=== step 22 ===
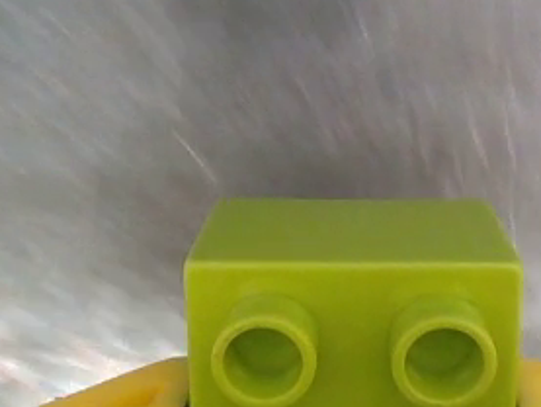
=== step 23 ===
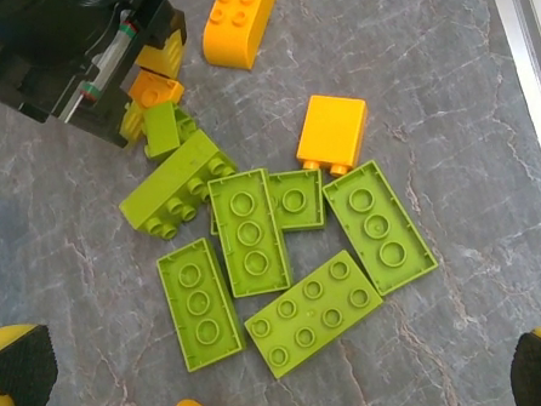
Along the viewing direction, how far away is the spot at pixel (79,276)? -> around 30.3cm
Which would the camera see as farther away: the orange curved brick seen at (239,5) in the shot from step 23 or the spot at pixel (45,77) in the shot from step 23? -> the orange curved brick seen at (239,5) in the shot from step 23
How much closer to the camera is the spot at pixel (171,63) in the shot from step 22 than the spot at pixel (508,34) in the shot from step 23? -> 14.4cm
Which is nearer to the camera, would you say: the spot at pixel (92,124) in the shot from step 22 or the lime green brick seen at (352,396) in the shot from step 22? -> the lime green brick seen at (352,396) in the shot from step 22
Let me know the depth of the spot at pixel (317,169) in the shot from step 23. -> around 26.2cm
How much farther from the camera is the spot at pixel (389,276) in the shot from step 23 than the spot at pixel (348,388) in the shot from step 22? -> 16.5cm
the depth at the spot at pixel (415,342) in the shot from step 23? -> around 23.6cm
